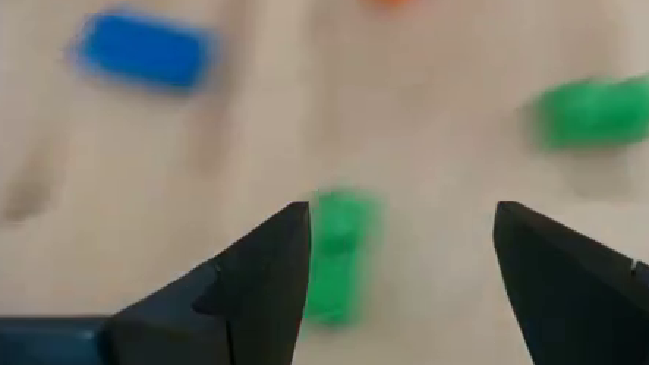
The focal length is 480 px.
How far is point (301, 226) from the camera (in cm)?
9.1
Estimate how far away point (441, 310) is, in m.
0.241
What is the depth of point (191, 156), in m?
0.261
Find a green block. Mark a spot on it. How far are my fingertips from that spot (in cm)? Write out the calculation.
Where the fingertips would meet: at (403, 220), depth ≈ 10.9 cm
Green block: at (337, 257), depth ≈ 21.7 cm
Forward = object depth - fingertip depth = 21.7 - 10.9 = 10.8 cm
Right of the fingertips ≈ -2.0 cm
Down from the fingertips ≈ 3.5 cm
Straight-line distance = sqrt(forward^2 + right^2 + down^2) = sqrt(10.8^2 + (-2.0)^2 + 3.5^2) = 11.5 cm
